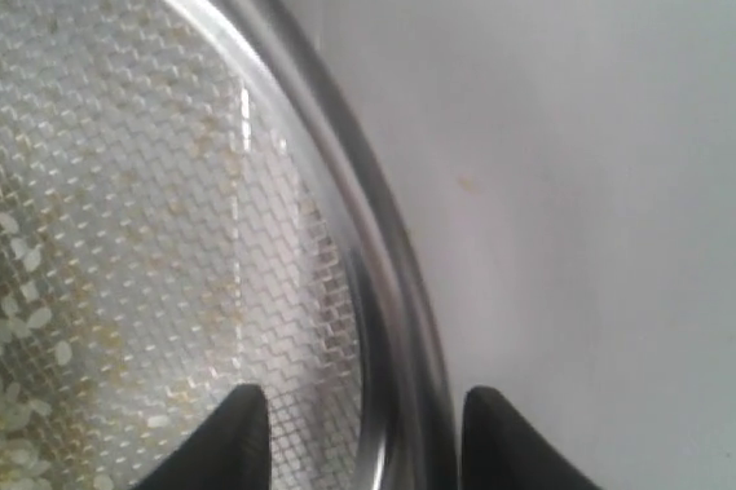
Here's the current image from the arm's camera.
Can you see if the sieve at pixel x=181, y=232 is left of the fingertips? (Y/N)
Y
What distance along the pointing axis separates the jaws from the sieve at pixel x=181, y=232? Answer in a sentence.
Along where the gripper points, the separation between its tips and the sieve at pixel x=181, y=232 is 1.5 centimeters.
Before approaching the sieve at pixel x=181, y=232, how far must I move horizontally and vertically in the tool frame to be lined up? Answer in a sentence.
To line the gripper up with the sieve at pixel x=181, y=232 in its own frame, it should move 3.4 centimeters left and 3.9 centimeters up.
